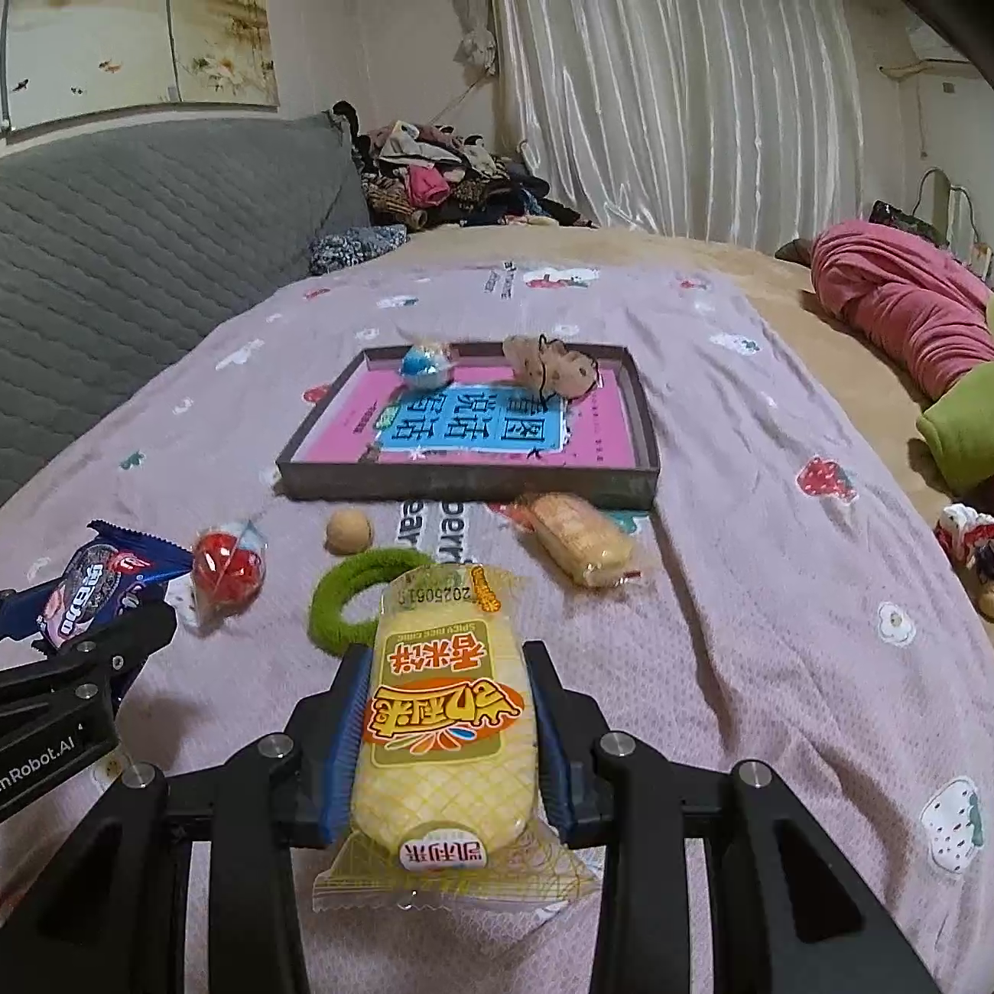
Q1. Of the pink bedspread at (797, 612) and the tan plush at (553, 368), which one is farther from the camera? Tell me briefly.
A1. The tan plush, by depth.

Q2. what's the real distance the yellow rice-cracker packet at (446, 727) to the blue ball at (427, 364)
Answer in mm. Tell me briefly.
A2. Just about 417 mm.

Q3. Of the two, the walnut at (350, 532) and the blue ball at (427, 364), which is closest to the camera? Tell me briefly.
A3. The closer one is the walnut.

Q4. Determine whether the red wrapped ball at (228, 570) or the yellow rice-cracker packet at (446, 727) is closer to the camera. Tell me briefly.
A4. The yellow rice-cracker packet, by the look of it.

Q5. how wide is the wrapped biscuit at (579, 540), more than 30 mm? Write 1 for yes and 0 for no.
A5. 1

